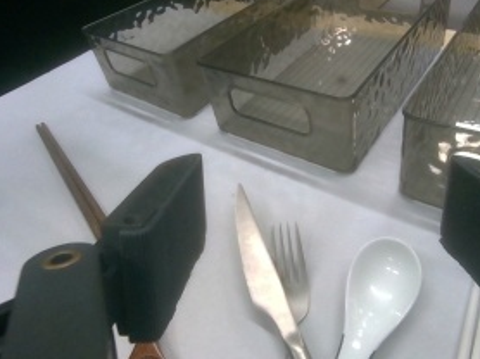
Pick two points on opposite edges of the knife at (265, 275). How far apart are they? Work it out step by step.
Physical span: about 1.9 cm
Edge pixels: (247, 282), (276, 271)
Span in pixels = sqrt((276 - 247)^2 + (282 - 271)^2) = 31 px
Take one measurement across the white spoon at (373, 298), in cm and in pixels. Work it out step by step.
Physical span: about 3.8 cm
Edge pixels: (345, 295), (412, 304)
Span in pixels = sqrt((412 - 345)^2 + (304 - 295)^2) = 68 px
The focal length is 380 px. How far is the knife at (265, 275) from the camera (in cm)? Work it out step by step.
Distance from the camera = focal length * physical span / span in pixels = 380 * 1.9 / 31 = 23.3 cm
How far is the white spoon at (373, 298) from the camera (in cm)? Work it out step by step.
Distance from the camera = focal length * physical span / span in pixels = 380 * 3.8 / 68 = 21.2 cm
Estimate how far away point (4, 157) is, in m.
0.390
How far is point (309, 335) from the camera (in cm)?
21.9
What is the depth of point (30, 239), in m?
0.302
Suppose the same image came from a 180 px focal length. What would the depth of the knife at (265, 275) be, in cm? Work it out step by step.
Distance from the camera = focal length * physical span / span in pixels = 180 * 1.9 / 31 = 11.0 cm
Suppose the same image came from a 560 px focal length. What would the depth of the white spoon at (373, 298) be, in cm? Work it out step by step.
Distance from the camera = focal length * physical span / span in pixels = 560 * 3.8 / 68 = 31.3 cm
